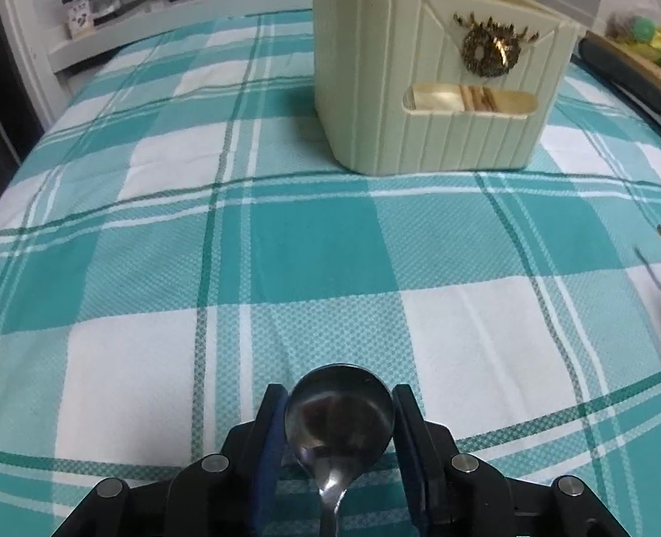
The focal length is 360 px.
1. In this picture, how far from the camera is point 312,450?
9.3 centimeters.
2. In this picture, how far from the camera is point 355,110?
19.4 centimeters.
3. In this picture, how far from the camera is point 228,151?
24.6 centimeters.
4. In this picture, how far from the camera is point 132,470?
11.7 centimeters.
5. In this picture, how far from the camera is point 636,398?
13.0 centimeters.
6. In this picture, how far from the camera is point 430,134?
20.3 centimeters.
